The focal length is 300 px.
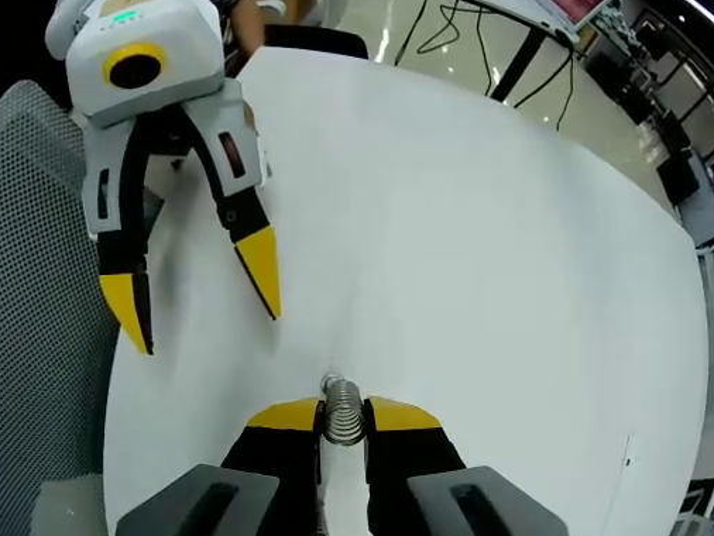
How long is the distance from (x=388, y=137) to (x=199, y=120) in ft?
0.657

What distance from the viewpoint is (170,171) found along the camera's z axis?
0.228m

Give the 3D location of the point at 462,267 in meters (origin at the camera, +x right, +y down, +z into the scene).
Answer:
(0.089, -0.001, 0.242)

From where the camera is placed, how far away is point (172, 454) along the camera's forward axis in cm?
15.1

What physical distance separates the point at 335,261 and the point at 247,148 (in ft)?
0.365

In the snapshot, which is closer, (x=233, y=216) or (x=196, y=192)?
(x=233, y=216)

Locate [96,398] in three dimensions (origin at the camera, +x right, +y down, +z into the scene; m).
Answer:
(-0.221, 0.113, 0.165)

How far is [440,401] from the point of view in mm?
200

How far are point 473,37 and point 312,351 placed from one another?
2.763m

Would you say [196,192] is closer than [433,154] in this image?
Yes

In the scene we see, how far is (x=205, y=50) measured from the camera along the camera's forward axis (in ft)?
0.282

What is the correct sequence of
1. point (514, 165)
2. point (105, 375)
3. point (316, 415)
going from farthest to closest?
1. point (514, 165)
2. point (105, 375)
3. point (316, 415)

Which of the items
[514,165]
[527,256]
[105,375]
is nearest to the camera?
[105,375]

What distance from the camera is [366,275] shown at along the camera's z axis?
0.736 ft

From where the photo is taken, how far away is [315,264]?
220mm

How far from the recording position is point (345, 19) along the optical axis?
5.379ft

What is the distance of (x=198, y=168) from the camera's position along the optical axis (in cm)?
23.3

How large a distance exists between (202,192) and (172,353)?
13.5cm

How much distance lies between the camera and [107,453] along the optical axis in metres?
0.136

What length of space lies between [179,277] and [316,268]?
106mm

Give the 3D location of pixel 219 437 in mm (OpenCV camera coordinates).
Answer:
(-92, 117, 164)

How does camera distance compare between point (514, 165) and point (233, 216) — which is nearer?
point (233, 216)

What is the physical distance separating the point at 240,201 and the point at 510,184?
27.9cm
